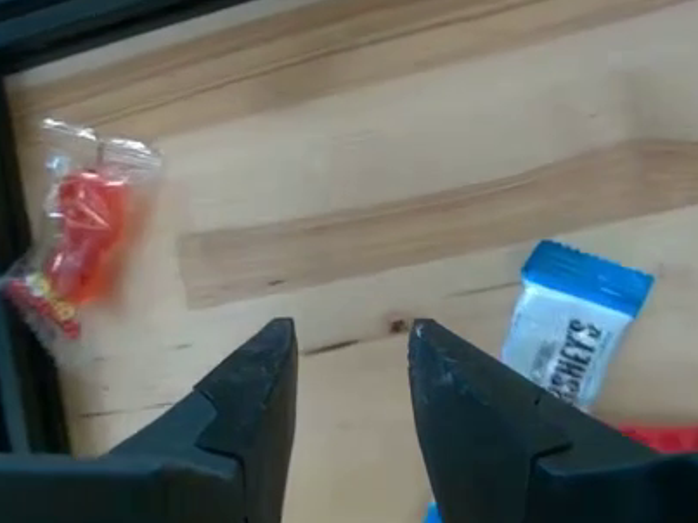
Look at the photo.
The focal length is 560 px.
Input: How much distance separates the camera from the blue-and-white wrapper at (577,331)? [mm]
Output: Approximately 161 mm.
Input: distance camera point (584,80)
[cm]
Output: Its depth is about 17.0 cm.
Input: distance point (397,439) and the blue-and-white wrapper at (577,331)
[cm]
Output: Looks like 6.2 cm.
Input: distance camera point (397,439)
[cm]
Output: Roughly 17.5 cm.
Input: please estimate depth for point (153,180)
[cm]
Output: 18.2 cm.
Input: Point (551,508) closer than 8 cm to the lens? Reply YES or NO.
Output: YES
